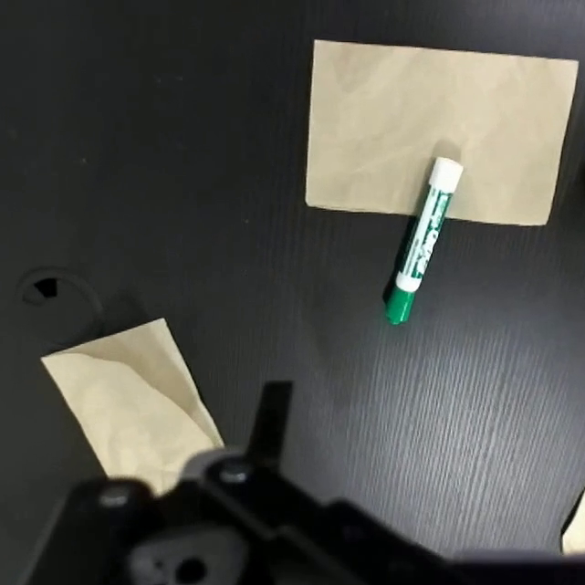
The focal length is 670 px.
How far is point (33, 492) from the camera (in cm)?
57.6
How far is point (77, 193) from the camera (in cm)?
46.8
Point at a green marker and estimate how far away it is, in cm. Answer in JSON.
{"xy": [446, 170], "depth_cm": 43.1}
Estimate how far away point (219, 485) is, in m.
0.111
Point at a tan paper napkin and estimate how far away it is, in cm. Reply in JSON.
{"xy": [121, 377], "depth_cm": 51.7}
